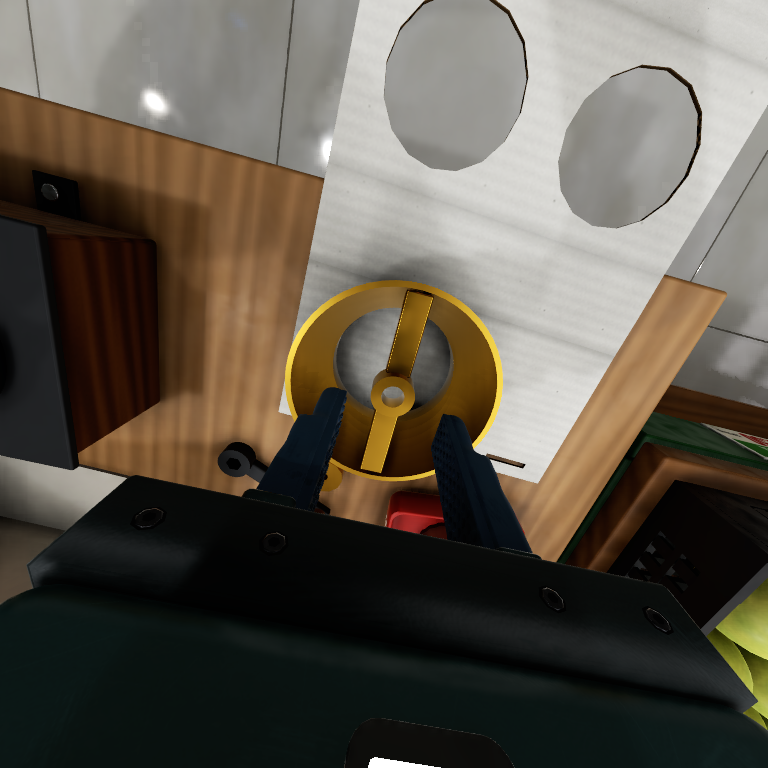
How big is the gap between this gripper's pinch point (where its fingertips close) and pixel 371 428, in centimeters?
3.8

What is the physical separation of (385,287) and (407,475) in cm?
11.3

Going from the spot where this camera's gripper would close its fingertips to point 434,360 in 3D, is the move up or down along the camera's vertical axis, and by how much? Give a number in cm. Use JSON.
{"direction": "up", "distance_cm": 3.4}

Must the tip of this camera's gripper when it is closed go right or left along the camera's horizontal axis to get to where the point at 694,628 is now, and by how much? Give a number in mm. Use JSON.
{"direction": "right", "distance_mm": 54}

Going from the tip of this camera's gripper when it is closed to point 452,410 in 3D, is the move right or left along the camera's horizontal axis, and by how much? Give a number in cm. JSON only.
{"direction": "right", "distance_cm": 4.2}

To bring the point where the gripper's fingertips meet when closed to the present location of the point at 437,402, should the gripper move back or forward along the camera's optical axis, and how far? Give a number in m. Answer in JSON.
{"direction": "forward", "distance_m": 0.074}

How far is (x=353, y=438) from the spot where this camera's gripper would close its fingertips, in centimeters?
6.7

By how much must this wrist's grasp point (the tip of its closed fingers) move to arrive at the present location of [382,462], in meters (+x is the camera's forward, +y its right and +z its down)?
(0.044, -0.004, 0.031)

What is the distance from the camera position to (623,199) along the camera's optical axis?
860mm

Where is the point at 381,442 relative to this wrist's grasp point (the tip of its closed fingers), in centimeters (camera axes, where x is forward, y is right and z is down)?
(3.9, -0.5, 1.8)

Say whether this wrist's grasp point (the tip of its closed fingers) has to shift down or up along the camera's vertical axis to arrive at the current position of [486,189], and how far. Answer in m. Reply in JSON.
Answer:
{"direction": "up", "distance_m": 0.132}

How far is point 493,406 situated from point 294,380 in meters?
0.113

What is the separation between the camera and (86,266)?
0.162 metres

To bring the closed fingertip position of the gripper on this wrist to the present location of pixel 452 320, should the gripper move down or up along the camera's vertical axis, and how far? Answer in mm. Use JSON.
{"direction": "up", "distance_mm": 53}

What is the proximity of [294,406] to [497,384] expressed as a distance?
11.4 centimetres

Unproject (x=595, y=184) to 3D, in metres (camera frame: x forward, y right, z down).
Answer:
(0.849, 0.563, -0.531)

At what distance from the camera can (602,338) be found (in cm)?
21.9

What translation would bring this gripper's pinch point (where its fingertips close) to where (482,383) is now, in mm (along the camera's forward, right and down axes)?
(34, 54, -17)

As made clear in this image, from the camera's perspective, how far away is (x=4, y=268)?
0.138 m

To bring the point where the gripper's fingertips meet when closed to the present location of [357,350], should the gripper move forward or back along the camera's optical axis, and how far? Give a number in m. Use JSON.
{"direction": "forward", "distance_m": 0.076}
